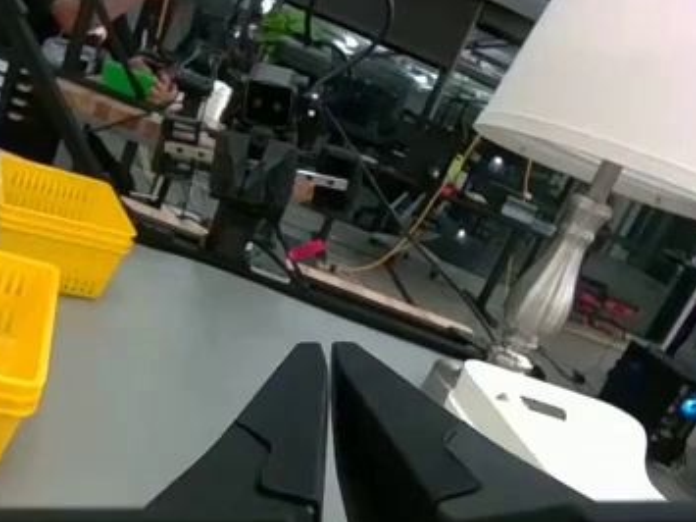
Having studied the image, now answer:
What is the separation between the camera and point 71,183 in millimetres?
621

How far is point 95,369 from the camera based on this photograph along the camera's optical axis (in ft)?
1.460

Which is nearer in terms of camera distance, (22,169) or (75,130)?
(22,169)

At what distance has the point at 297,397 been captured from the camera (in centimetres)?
8.4

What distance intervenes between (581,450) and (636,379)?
3.535m

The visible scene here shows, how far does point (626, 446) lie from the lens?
0.441 metres

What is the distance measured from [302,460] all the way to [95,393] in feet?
1.300

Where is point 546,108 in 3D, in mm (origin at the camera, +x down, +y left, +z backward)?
(-122, -157, -538)

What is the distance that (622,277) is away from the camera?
15.343ft

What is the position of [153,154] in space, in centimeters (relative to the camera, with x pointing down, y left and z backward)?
(-10.0, 18.3, -59.3)

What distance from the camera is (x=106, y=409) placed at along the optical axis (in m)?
0.409

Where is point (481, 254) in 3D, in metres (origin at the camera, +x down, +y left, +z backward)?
(-0.047, -0.941, -4.768)

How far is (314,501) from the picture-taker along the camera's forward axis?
6.1 centimetres

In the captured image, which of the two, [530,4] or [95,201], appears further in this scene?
[530,4]

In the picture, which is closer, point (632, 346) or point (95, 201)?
point (95, 201)

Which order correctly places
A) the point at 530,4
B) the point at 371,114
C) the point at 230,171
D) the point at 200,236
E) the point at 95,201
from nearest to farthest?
1. the point at 230,171
2. the point at 95,201
3. the point at 200,236
4. the point at 371,114
5. the point at 530,4

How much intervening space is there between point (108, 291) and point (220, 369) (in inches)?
5.45

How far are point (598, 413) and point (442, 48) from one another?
4.953 meters

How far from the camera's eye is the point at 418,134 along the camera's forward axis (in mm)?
4418

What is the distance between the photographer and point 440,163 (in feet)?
14.609

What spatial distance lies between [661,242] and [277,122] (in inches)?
180.09

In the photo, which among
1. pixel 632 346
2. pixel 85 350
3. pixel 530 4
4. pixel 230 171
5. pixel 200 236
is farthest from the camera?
pixel 530 4

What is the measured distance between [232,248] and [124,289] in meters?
0.181
